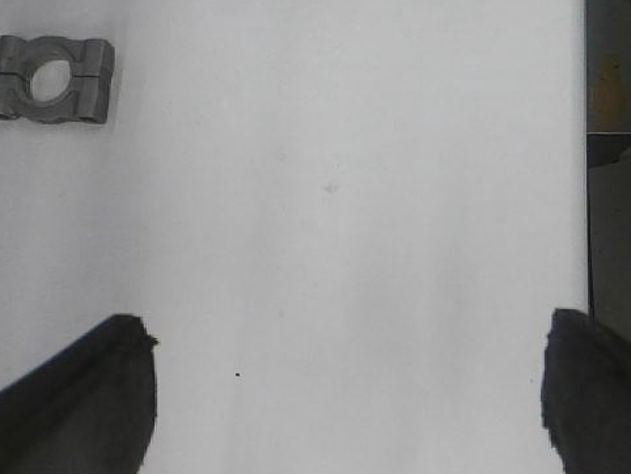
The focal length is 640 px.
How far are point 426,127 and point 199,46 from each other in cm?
11.4

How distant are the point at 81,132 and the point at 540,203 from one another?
0.21 metres

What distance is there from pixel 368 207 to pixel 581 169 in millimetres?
94

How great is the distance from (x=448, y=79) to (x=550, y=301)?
0.11 meters

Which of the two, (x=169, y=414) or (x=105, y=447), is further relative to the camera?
(x=169, y=414)

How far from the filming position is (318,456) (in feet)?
0.89

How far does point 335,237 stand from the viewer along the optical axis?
0.926ft

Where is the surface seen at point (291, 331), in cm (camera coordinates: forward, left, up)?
(27.8, 1.0, -4.1)

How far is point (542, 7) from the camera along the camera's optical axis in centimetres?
28.8

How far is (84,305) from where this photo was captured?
0.951ft

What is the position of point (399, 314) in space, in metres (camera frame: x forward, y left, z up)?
(0.274, -0.036, -0.033)

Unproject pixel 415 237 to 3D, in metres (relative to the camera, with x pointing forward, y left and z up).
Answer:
(0.278, -0.044, 0.000)

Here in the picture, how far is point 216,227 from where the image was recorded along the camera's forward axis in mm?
289

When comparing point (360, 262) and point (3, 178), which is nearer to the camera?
point (360, 262)

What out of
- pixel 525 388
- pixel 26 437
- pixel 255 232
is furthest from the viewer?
pixel 255 232

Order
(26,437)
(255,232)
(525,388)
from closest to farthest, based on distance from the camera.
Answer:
(26,437)
(525,388)
(255,232)

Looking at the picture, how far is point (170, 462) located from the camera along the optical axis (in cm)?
27.6

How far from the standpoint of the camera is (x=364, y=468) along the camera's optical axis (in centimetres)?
26.7

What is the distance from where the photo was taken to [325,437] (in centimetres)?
27.0

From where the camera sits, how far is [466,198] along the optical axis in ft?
0.91

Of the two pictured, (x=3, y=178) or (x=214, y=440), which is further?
(x=3, y=178)

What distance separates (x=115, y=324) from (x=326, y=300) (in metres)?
0.18

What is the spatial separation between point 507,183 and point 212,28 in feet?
0.51
